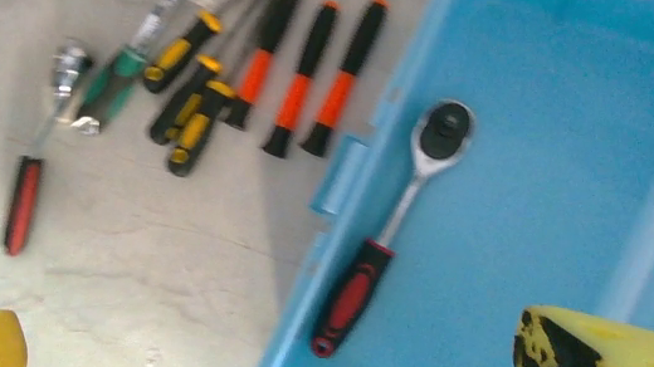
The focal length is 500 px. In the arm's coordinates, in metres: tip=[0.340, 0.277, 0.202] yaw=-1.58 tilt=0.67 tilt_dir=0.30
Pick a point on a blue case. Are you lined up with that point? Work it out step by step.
Blue case: at (542, 35)
Spot straight below the gripper: (345, 272)
Error right in the image ≈ 0.107 m
Error up in the image ≈ 0.121 m
Image right, in the arm's axes = (cos(yaw), sin(yaw)) = (cos(-1.58), sin(-1.58)) = (-0.009, -1.000)
Image up, in the arm's axes = (-sin(yaw), cos(yaw)) = (1.000, -0.009)
Move = error right × image right + error up × image up = 0.107 × (-0.009, -1.000) + 0.121 × (1.000, -0.009) = (0.120, -0.108) m
New position = tip + move = (0.340, 0.277) + (0.120, -0.108) = (0.460, 0.169) m
Distance to move = √(0.120² + (-0.108)²) = 0.161 m
Lined up (within 0.02 m)? 0.161 ≥ 0.02, so no
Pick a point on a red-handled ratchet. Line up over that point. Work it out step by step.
Red-handled ratchet: at (391, 223)
Spot straight below the gripper: (345, 272)
Error right in the image ≈ 0.025 m
Error up in the image ≈ 0.025 m
Image right, in the arm's axes = (cos(yaw), sin(yaw)) = (cos(-1.58), sin(-1.58)) = (-0.009, -1.000)
Image up, in the arm's axes = (-sin(yaw), cos(yaw)) = (1.000, -0.009)
Move = error right × image right + error up × image up = 0.025 × (-0.009, -1.000) + 0.025 × (1.000, -0.009) = (0.025, -0.025) m
New position = tip + move = (0.340, 0.277) + (0.025, -0.025) = (0.365, 0.252) m
Distance to move = √(0.025² + (-0.025)²) = 0.035 m
Lined up before the move (within 0.02 m)? 0.035 ≥ 0.02, so no
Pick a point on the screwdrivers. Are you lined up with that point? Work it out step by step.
Screwdrivers: at (306, 64)
Spot straight below the gripper: (345, 272)
Error right in the image ≈ -0.018 m
Error up in the image ≈ 0.116 m
Image right, in the arm's axes = (cos(yaw), sin(yaw)) = (cos(-1.58), sin(-1.58)) = (-0.009, -1.000)
Image up, in the arm's axes = (-sin(yaw), cos(yaw)) = (1.000, -0.009)
Move = error right × image right + error up × image up = -0.018 × (-0.009, -1.000) + 0.116 × (1.000, -0.009) = (0.116, 0.017) m
New position = tip + move = (0.340, 0.277) + (0.116, 0.017) = (0.456, 0.294) m
Distance to move = √(0.116² + 0.017²) = 0.117 m
Lined up (within 0.02 m)? 0.117 ≥ 0.02, so no
